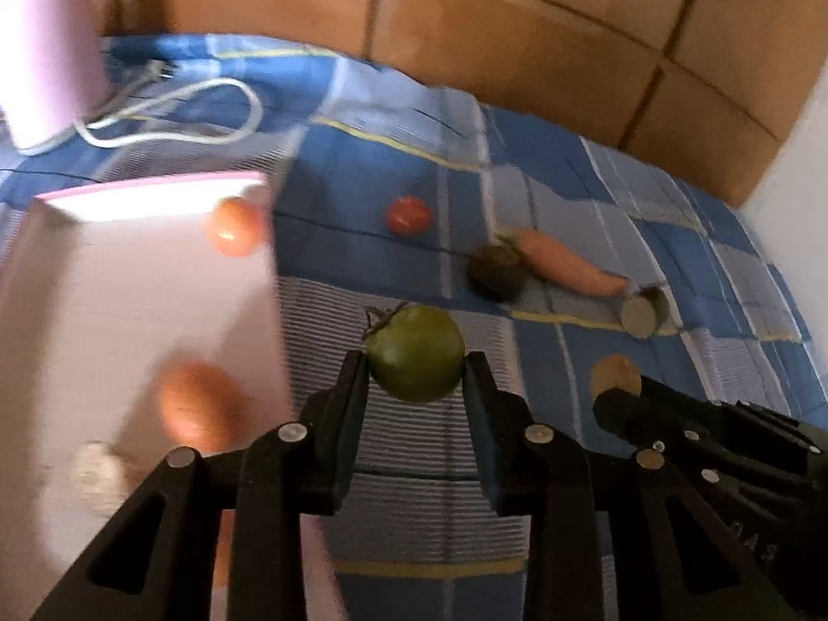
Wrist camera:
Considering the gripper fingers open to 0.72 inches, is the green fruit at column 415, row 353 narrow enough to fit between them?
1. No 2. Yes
1

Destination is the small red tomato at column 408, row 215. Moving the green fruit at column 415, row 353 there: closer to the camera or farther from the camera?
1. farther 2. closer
1

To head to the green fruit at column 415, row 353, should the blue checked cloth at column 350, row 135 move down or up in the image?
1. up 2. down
2

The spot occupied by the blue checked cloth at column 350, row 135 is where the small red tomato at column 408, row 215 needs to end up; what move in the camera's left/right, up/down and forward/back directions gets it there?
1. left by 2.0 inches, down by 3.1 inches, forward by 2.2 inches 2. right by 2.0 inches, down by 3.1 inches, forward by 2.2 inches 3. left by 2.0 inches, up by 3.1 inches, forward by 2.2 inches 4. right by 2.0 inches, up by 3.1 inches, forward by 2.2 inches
3

